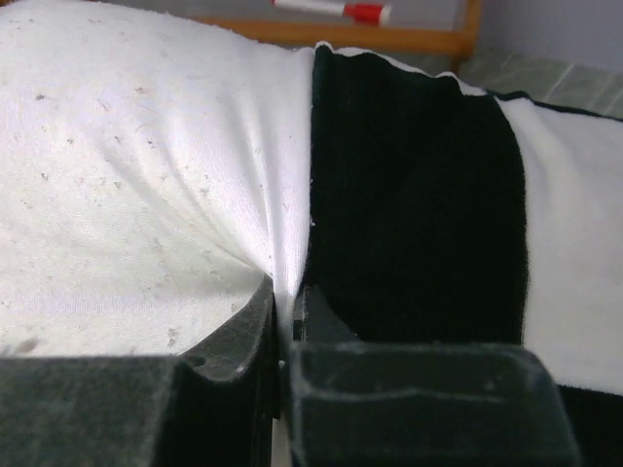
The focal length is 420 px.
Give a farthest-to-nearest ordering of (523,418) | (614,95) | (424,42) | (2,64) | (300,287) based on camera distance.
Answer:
(614,95) > (424,42) > (2,64) > (300,287) > (523,418)

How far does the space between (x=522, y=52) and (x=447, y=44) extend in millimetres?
233

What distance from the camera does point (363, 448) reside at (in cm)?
3.0

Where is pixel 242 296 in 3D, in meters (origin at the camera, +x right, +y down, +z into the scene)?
(-0.023, 0.021, 0.142)

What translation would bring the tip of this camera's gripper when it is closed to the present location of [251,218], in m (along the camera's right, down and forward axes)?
(-0.014, -0.023, -0.011)

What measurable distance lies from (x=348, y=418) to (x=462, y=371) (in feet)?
0.033

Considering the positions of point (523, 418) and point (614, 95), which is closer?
point (523, 418)

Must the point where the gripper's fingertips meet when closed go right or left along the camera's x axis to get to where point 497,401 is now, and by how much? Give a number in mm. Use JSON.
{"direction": "right", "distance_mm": 20}

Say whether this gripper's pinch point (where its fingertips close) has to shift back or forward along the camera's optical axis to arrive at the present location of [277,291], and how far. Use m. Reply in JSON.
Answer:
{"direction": "back", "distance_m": 0.024}

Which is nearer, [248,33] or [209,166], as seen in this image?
[209,166]

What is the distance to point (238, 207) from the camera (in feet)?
0.458

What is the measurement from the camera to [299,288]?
0.420 feet

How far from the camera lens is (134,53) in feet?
0.522

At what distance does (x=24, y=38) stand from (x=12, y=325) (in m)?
0.108

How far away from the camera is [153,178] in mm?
143

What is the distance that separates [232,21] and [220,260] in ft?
1.043

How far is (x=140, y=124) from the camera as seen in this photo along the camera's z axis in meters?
0.148

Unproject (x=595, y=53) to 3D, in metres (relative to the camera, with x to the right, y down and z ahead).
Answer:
(0.325, -0.206, 0.477)

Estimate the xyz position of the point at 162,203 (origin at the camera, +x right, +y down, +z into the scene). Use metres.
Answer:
(-0.051, -0.010, 0.143)

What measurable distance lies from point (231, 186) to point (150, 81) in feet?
0.173

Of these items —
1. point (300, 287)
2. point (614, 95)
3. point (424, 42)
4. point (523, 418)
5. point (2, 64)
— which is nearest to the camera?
point (523, 418)

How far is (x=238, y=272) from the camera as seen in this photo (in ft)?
0.467

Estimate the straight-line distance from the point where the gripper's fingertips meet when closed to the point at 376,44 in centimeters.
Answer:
27.9

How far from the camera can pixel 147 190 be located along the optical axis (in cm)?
14.3

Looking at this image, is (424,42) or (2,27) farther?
(424,42)

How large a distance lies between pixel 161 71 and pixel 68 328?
9.7 centimetres

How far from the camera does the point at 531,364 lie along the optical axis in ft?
0.113
